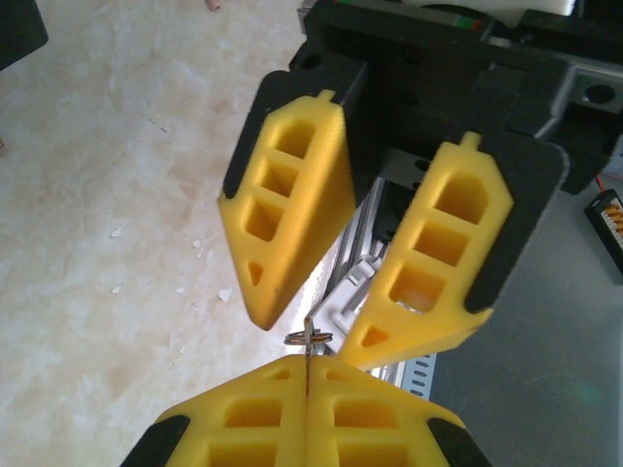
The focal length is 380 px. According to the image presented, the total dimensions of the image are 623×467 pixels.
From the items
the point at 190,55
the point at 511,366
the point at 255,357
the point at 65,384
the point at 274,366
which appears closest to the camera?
the point at 274,366

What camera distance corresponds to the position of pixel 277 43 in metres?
0.459

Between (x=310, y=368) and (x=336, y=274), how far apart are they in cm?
34.2

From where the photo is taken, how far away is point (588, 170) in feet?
0.353

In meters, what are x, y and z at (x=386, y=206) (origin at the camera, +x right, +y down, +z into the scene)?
(0.099, -0.036, 0.463)

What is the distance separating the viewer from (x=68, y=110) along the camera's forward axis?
35.8cm

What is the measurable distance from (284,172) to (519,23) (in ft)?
0.230

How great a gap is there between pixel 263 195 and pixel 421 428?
0.068 m

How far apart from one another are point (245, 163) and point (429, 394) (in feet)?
1.378

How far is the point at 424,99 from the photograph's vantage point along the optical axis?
11.3cm

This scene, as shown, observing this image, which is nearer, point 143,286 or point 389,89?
point 389,89

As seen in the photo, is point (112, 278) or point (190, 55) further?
point (190, 55)

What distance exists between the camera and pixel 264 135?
107 millimetres

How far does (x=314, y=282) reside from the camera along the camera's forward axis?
0.413m

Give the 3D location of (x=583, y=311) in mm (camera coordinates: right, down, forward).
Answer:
(414, 112, 563)

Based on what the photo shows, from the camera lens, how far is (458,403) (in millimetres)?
452

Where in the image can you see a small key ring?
(310,337)

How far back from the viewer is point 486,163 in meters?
0.087
